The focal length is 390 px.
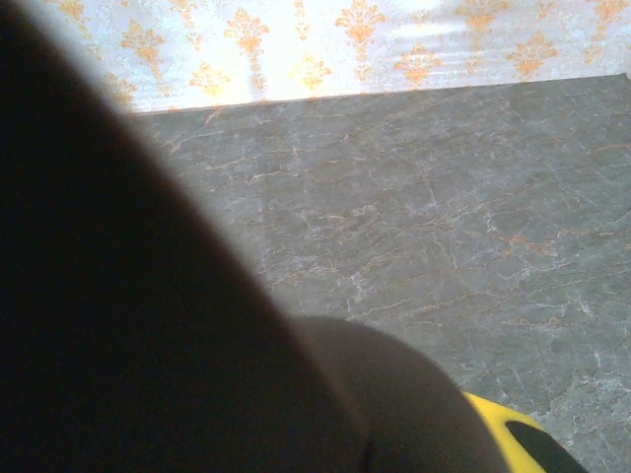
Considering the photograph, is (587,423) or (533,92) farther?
(533,92)

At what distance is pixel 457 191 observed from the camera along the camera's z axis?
1.332ft

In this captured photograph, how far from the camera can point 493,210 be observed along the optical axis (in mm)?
384

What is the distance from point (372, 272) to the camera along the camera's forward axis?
35.7 centimetres

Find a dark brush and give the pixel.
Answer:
(128, 326)

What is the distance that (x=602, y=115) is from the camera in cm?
45.2

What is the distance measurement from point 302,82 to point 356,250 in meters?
0.283

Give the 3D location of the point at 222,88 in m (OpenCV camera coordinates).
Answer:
(-0.139, -0.207, 0.548)

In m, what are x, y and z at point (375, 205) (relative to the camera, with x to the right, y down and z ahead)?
(0.059, -0.029, 0.408)

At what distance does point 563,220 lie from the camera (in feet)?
1.205

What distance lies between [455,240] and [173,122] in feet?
1.384

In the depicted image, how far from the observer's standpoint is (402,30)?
472mm

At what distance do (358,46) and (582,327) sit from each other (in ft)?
1.310

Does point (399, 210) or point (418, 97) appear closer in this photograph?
point (399, 210)

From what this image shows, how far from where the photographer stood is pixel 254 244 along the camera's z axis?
0.395 metres

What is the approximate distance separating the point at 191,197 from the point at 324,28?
0.872 feet

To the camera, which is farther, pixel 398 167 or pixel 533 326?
pixel 398 167

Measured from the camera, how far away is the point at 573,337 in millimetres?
299
